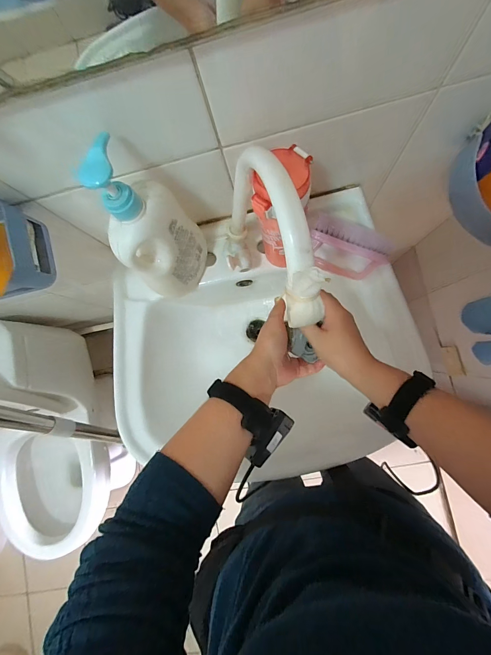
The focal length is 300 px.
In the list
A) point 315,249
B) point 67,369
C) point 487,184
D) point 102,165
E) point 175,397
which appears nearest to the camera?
point 102,165

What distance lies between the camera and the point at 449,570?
0.318 metres

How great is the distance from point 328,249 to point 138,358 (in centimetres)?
38.0

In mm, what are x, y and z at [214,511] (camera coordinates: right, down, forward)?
(-30, 176, 288)

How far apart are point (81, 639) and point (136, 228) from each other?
344 millimetres

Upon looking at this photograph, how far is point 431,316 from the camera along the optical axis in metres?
0.937

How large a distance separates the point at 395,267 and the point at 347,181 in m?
0.610

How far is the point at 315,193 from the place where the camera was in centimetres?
51.2

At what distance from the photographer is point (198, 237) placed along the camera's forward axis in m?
0.465

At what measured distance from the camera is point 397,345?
0.480 meters

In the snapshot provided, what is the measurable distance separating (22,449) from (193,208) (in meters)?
1.089

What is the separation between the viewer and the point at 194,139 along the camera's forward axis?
344mm

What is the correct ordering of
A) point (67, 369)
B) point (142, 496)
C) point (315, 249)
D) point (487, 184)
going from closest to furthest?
point (142, 496) < point (487, 184) < point (315, 249) < point (67, 369)

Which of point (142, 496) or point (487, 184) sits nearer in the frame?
point (142, 496)

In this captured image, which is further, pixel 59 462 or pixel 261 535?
pixel 59 462

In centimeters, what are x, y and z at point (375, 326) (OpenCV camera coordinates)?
(21.5, -0.2, 49.8)

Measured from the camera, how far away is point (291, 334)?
0.408 metres

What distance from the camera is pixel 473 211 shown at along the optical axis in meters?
0.418

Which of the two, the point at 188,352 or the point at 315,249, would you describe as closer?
the point at 315,249

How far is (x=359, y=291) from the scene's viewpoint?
0.507 meters

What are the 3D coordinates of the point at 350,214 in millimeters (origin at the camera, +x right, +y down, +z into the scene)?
(179, -192, 510)

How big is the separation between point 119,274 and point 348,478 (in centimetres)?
50.1

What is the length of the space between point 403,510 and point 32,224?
2.047ft
